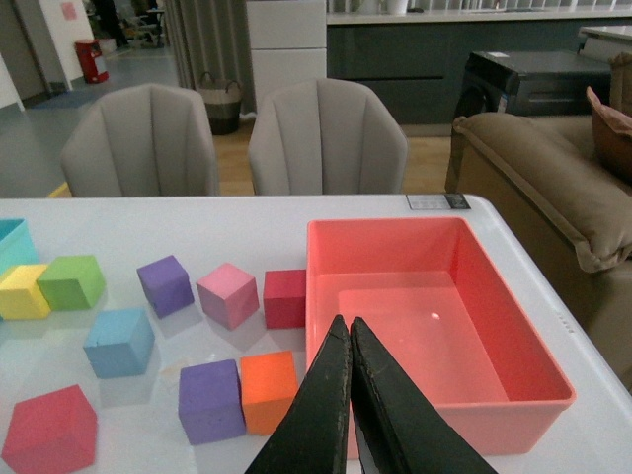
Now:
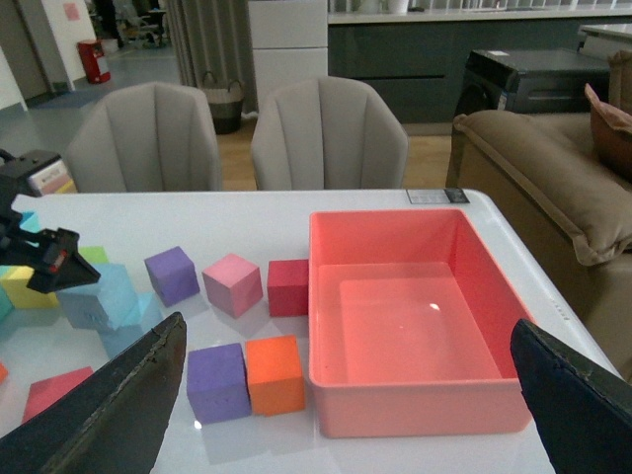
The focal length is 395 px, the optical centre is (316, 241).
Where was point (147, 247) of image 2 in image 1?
[140, 255]
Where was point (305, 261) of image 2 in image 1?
[302, 271]
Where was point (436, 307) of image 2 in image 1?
[438, 319]
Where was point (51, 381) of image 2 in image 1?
[37, 401]
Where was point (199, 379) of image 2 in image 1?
[191, 399]
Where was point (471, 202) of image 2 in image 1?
[472, 208]
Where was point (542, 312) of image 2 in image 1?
[546, 324]
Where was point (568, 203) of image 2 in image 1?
[570, 209]
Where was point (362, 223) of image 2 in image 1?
[361, 232]
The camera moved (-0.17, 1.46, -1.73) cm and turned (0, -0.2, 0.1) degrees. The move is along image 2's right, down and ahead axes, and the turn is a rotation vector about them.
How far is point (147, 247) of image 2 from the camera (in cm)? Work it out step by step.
Match in image 1: (140, 255)
Lens distortion: small
Without the rotation = (140, 255) rotated by (0, 0.2, -0.1) degrees = (142, 255)
Disparity in y = 255 − 247 = 8 px, too small to triangulate
Depth by eye ≈ 75.4 cm
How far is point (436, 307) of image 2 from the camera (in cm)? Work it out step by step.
Match in image 1: (438, 319)
Lens distortion: small
Without the rotation = (438, 319) rotated by (0, 0.2, -0.1) degrees = (440, 319)
Disparity in y = 319 − 307 = 12 px
Pixels from centre = 319 − 241 = 78 px
Depth = (focal length × move down − pixels from centre × move ahead) ÷ disparity = (395 × 1.46 − 78 × (-1.73)) ÷ 12 = (576.7 − (-134.94)) ÷ 12 = 711.64 ÷ 12 = 59.3 cm
